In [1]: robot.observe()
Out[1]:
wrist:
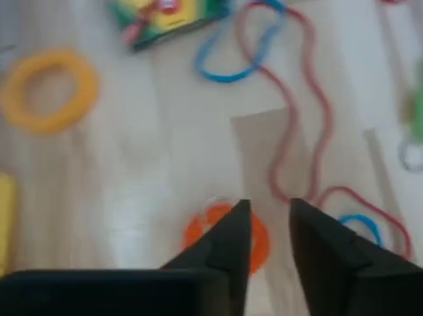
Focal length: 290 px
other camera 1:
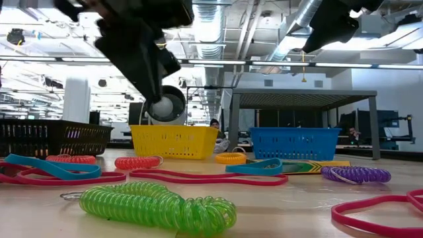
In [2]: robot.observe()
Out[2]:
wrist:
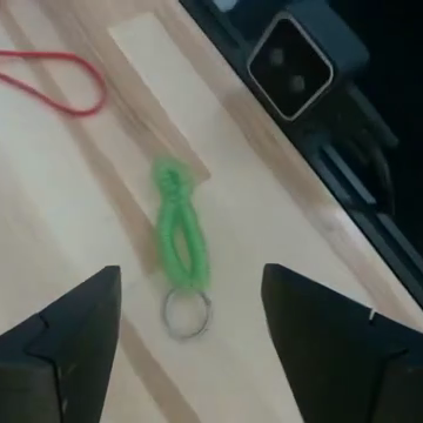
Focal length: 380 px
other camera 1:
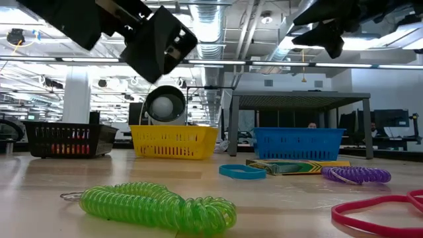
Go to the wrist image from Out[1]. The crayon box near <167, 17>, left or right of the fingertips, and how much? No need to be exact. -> Left: 6 cm
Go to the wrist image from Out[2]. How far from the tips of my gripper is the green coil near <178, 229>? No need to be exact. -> ~8 cm
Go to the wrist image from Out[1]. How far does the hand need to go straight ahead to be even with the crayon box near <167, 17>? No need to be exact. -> ~10 cm
